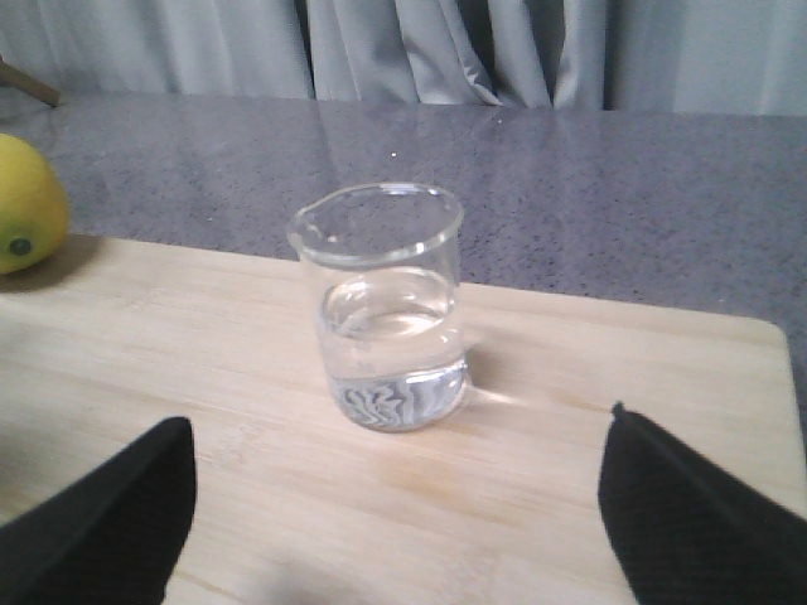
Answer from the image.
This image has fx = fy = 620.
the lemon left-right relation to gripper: left
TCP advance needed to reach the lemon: 180 millimetres
